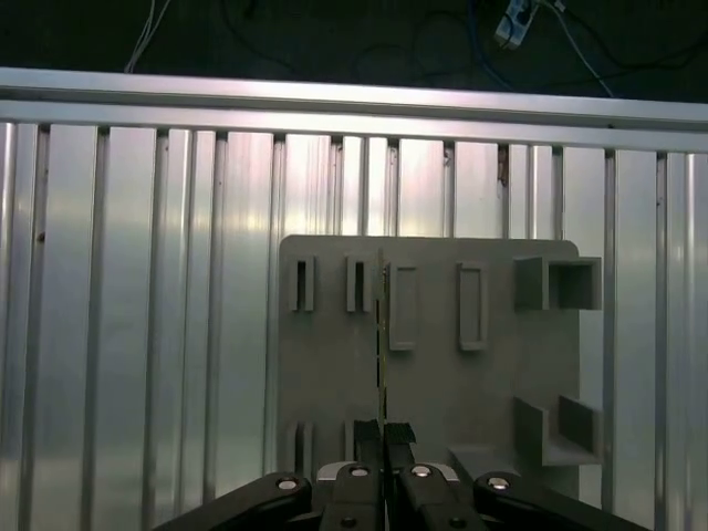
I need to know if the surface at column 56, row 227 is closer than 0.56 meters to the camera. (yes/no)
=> yes
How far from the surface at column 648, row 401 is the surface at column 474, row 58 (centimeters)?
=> 109.0 centimeters
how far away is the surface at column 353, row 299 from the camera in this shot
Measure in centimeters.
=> 28.6 centimeters
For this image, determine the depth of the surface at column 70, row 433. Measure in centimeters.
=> 28.9 centimeters
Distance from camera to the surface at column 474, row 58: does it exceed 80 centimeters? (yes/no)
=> yes
